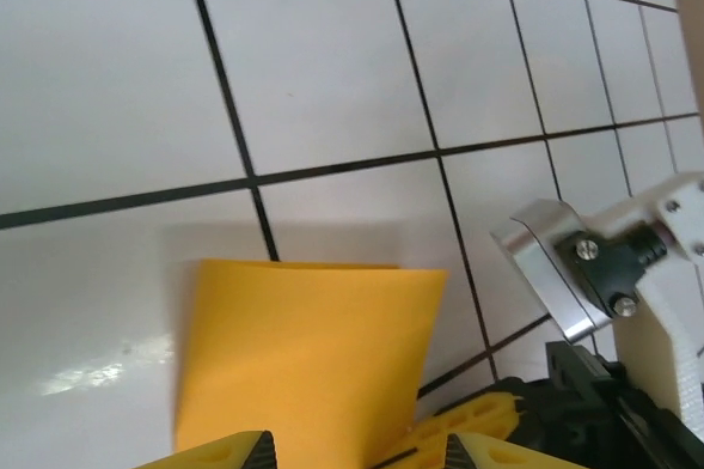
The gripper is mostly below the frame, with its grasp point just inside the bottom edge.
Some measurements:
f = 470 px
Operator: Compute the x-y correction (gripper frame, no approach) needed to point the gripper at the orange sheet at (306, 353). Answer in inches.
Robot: left 0.7 inches / down 1.0 inches
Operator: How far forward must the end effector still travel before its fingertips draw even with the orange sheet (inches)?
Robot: 2.7 inches
